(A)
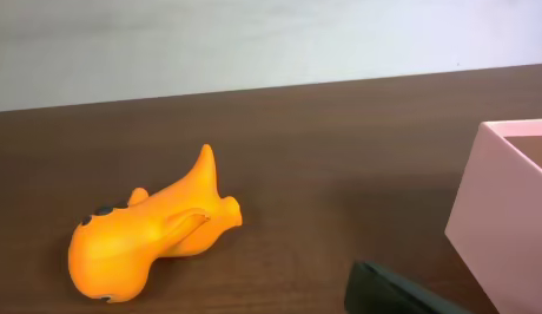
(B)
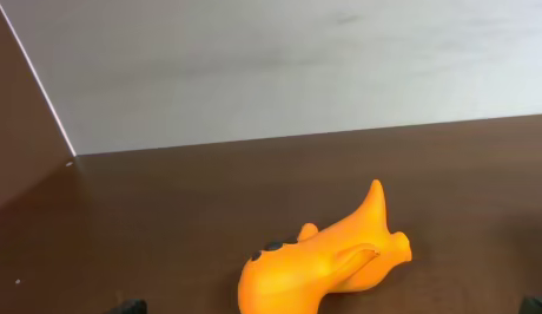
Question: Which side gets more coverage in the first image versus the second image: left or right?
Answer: right

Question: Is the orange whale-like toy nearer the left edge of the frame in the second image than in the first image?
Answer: no

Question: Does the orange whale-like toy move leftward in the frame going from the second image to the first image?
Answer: yes

